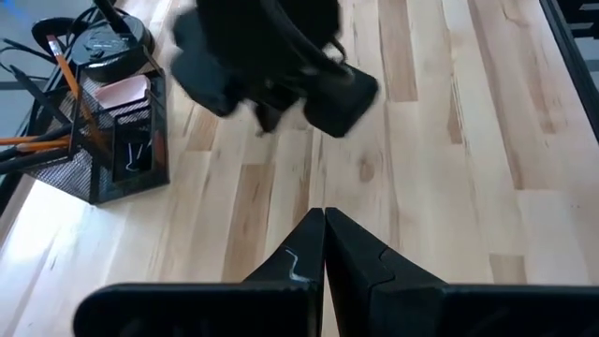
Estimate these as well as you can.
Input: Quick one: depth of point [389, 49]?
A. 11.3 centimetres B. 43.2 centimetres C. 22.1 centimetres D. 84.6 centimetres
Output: B
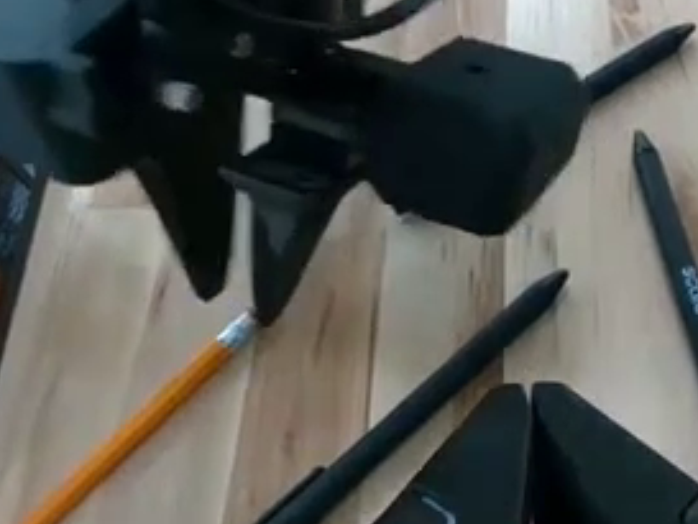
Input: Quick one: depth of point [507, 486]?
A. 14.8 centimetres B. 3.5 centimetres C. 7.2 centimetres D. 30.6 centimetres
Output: C
